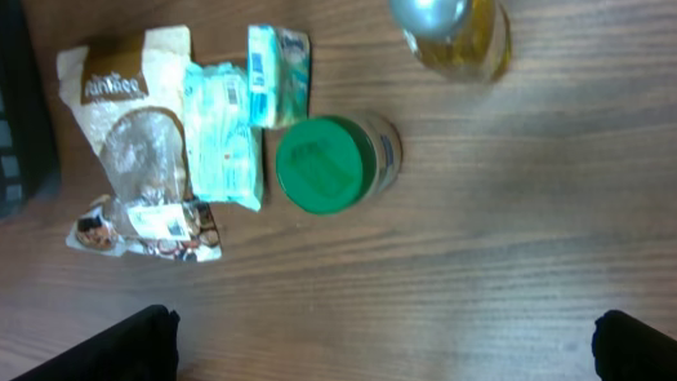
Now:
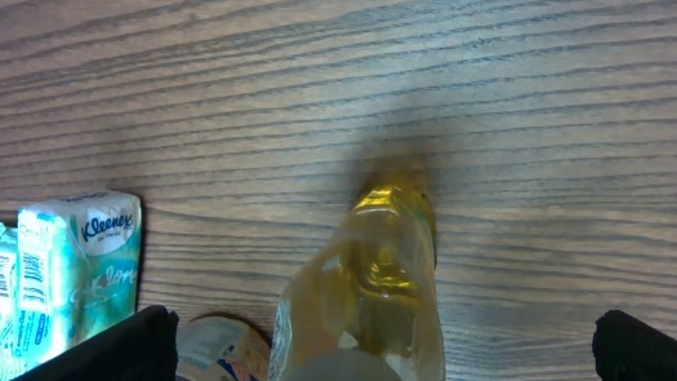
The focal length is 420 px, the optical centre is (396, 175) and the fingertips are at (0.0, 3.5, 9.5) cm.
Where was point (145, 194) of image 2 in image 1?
[310, 33]
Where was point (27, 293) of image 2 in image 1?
[253, 81]
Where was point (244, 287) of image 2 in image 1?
[378, 92]
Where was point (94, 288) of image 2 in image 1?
[287, 86]
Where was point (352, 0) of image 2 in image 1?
out of view
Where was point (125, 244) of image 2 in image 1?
[301, 62]
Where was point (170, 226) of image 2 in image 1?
[328, 55]
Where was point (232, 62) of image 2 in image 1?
out of view
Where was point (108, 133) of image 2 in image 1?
out of view
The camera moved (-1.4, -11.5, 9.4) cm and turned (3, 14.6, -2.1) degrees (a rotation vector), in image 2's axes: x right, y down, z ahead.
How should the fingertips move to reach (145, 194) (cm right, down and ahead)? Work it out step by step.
Match in image 1: (310, 33)
Lens distortion: small
Without the rotation = (310, 33) rotated by (-3, -14.6, 2.1) degrees = (198, 41)
Shift in y = 41 − 194 = -153 px
Pixels from centre = 41 − 175 = -134 px
Depth = (focal length × move down − pixels from centre × move ahead) / shift = (420 × (-11.5) − (-134) × 9.4) / (-153) = (-4830 − (-1259.6)) / (-153) = -3570.4 / (-153) = 23.3 cm
Right of the camera ≈ -14.1 cm
Down from the camera ≈ 1.0 cm
From the fingertips = (right, down, depth) − fingertips = (-14.1, 1.0, 23.3) − (0.0, 3.5, 9.5) = (-14.1, -2.5, 13.8) cm
Is that point where the fingertips would close? no
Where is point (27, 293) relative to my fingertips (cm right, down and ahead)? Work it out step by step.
Match in image 1: (253, 81)
Lens distortion: small
Without the rotation = (253, 81) rotated by (-3, -14.6, 2.1) degrees = (125, 85)
Shift in y = 85 − 293 = -208 px
Pixels from centre = 85 − 175 = -90 px
Depth = (focal length × move down − pixels from centre × move ahead) / shift = (420 × (-11.5) − (-90) × 9.4) / (-208) = (-4830 − (-846)) / (-208) = -3984 / (-208) = 19.2 cm
Right of the camera ≈ -17.1 cm
Down from the camera ≈ 5.4 cm
From the fingertips = (right, down, depth) − fingertips = (-17.1, 5.4, 19.2) − (0.0, 3.5, 9.5) = (-17.1, 1.9, 9.7) cm
Is that point where the fingertips would close? no
